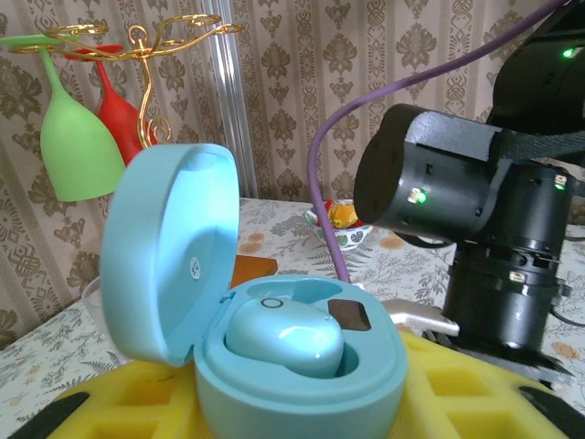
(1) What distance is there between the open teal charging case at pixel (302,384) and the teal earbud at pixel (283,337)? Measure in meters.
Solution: 0.009 meters.
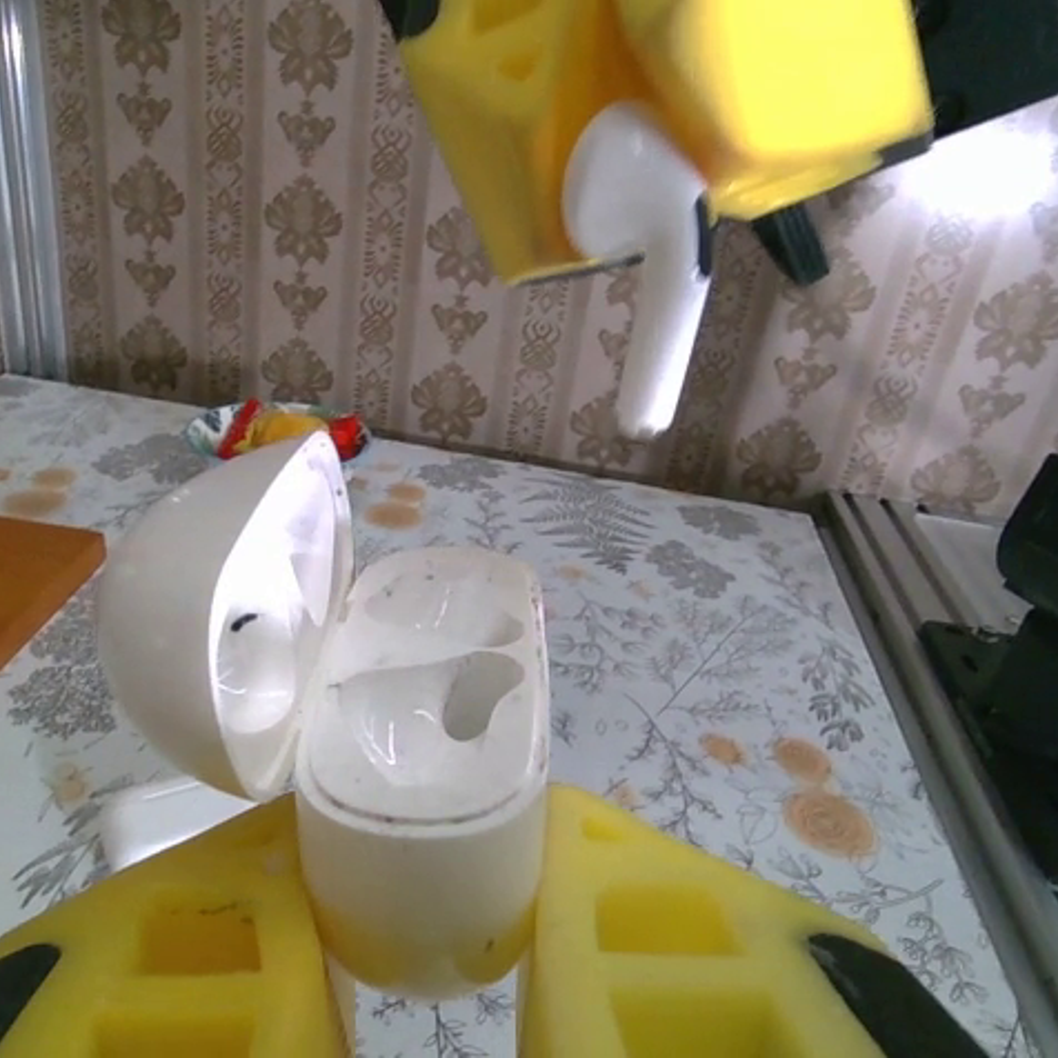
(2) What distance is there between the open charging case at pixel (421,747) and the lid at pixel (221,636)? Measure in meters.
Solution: 0.018 meters.
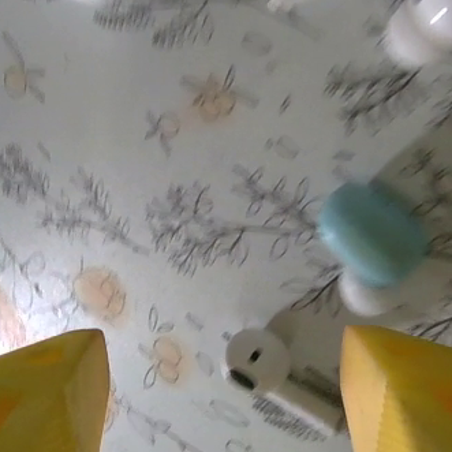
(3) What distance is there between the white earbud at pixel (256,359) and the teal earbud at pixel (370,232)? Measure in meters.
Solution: 0.043 meters.
